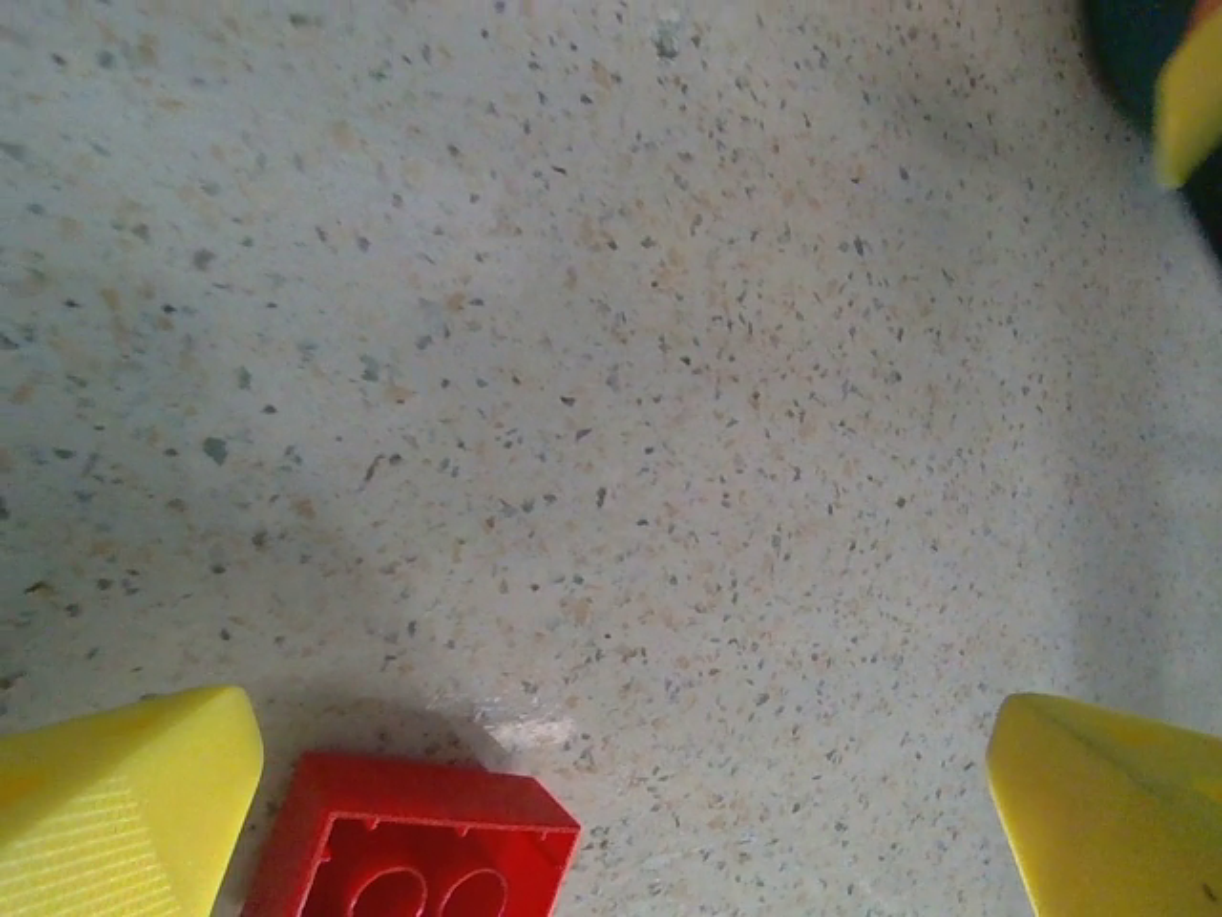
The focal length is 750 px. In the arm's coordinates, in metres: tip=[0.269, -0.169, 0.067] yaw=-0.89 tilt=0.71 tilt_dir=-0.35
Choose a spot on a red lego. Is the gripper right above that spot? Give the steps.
Red lego: at (375, 835)
Going straight down, the gripper lands at: (444, 608)
Offset right in the picture ≈ -0.019 m
Offset up in the picture ≈ -0.031 m
Picture right, in the arm's axes = (cos(yaw), sin(yaw)) = (cos(-0.89), sin(-0.89)) = (0.629, -0.777)
Picture up, in the arm's axes = (-sin(yaw), cos(yaw)) = (0.777, 0.629)
Move = offset right × picture right + offset up × picture up = -0.019 × (0.629, -0.777) + (-0.031) × (0.777, 0.629) = (-0.036, -0.005) m
New position = tip + move = (0.269, -0.169) + (-0.036, -0.005) = (0.233, -0.174) m
Distance to move = √((-0.036)² + (-0.005)²) = 0.036 m
Lined up (within 0.02 m)? 0.036 ≥ 0.02, so no
